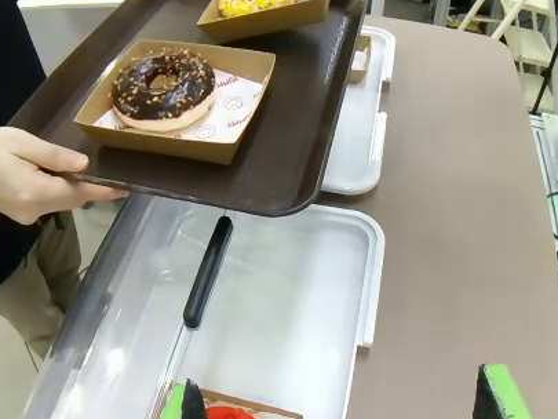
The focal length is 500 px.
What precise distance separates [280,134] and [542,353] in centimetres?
39.4

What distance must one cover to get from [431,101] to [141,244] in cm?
53.4

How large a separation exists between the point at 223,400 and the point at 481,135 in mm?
579

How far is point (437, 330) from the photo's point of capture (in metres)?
0.54

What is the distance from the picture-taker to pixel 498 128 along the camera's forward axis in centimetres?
77.8

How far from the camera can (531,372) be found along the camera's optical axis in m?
0.50

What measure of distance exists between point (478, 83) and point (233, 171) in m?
0.65

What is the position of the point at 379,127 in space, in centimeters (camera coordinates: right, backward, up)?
(15.0, -73.4, 12.4)

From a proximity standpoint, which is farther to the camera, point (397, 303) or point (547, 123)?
point (547, 123)

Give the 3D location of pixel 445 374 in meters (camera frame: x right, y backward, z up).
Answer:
(0.181, -0.502, -0.178)

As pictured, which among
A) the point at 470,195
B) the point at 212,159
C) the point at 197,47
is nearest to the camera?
the point at 212,159

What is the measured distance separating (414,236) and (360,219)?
0.08 m

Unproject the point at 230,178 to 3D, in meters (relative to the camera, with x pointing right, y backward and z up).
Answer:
(-0.038, -0.395, 0.025)

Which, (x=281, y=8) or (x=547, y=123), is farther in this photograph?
(x=547, y=123)

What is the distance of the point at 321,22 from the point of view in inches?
20.40

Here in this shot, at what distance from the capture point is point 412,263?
0.60 m

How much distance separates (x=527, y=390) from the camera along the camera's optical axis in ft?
1.59

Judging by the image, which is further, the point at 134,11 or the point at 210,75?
the point at 134,11

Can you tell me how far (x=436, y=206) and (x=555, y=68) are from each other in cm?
176.1

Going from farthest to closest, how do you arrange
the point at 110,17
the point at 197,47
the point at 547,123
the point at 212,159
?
the point at 547,123 > the point at 110,17 > the point at 197,47 > the point at 212,159

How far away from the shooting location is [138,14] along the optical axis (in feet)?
1.89

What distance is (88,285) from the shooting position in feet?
1.77

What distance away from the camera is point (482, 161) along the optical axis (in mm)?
722
